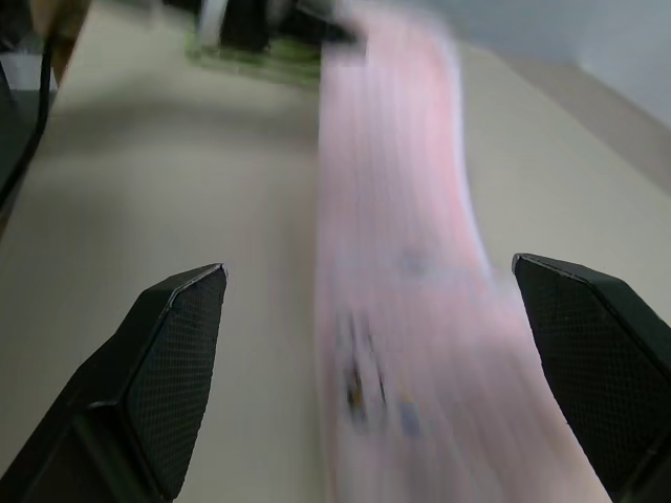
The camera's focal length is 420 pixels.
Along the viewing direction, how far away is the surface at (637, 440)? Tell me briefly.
The surface at (637, 440) appears at a camera distance of 6.2 cm.
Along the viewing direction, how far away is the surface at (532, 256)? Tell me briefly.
The surface at (532, 256) appears at a camera distance of 9.7 cm.
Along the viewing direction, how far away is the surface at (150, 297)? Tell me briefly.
The surface at (150, 297) appears at a camera distance of 7.3 cm.
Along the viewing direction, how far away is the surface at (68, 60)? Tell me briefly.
The surface at (68, 60) appears at a camera distance of 36.6 cm.
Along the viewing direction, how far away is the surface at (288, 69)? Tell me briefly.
The surface at (288, 69) appears at a camera distance of 39.7 cm.
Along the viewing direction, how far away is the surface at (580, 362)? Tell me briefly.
The surface at (580, 362) appears at a camera distance of 7.6 cm.
